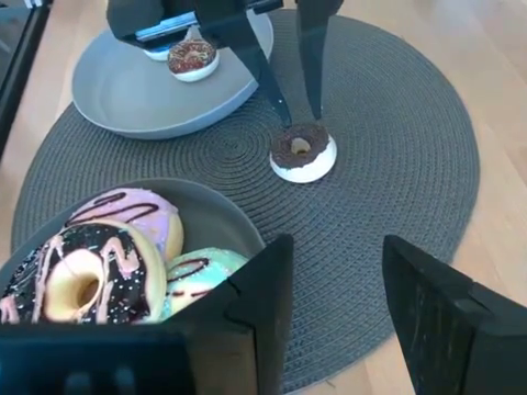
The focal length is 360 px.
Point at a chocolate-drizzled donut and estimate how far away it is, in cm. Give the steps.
Location: (88, 280)
Edge pixels: (15, 272), (164, 272)
Size in pixels = 164 - 15 = 149 px
Actual size ≈ 7.9 cm
Distance = focal length * actual size / size in pixels = 360 * 7.9 / 149 = 19.1 cm
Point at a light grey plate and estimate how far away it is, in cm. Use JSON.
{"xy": [147, 105], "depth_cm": 32.3}
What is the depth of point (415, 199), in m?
0.25
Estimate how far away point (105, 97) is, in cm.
33.3
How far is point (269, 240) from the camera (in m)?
0.24
